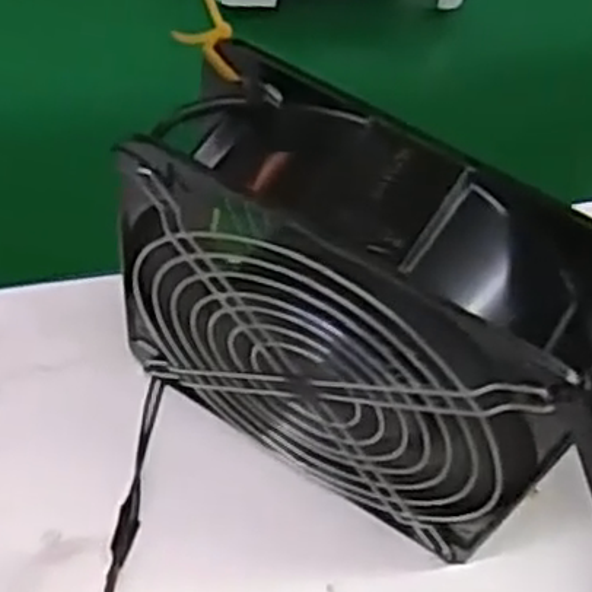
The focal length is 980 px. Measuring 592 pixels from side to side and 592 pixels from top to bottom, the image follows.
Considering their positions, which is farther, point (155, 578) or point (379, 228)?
point (155, 578)

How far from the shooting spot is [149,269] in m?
0.323

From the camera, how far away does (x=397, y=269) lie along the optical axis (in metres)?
0.262

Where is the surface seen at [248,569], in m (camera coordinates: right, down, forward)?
(-0.018, 0.101, 0.372)

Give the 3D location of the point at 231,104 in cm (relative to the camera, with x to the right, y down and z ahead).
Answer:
(-2.0, -6.0, 30.4)

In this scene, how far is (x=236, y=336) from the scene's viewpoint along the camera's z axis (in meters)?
0.325

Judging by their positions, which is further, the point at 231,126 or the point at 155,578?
the point at 155,578

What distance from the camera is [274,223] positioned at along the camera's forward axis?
0.892 ft

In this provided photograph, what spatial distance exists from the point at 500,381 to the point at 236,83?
0.402 feet

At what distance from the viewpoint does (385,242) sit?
0.264 meters

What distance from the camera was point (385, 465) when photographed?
0.334 m

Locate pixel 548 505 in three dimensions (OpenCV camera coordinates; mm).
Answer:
(98, 81, 397)

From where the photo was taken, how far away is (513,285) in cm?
29.6

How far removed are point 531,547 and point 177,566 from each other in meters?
0.134

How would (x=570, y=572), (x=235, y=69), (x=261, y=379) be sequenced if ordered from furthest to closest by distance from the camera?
(x=570, y=572)
(x=261, y=379)
(x=235, y=69)

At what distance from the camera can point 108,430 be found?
382 mm

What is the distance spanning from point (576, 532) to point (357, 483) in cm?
9.6

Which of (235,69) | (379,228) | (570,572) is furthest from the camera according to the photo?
(570,572)

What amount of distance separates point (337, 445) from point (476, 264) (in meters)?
0.091

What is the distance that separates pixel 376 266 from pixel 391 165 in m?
0.032

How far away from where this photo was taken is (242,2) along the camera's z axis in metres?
0.505

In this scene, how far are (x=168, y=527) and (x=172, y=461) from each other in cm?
2.6
